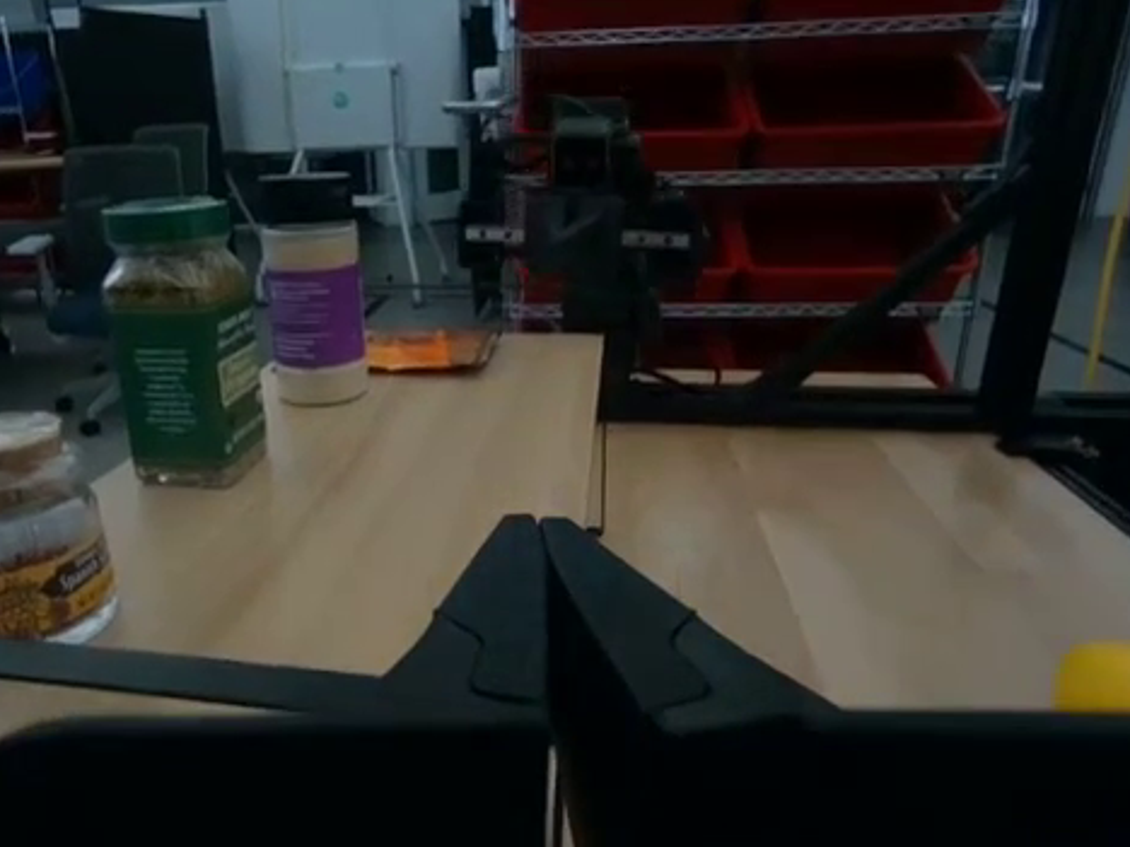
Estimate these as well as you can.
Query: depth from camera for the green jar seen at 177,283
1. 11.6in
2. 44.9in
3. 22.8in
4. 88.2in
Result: 1
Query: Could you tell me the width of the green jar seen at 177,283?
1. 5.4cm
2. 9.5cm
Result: 1
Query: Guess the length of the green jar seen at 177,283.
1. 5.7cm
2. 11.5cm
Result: 2
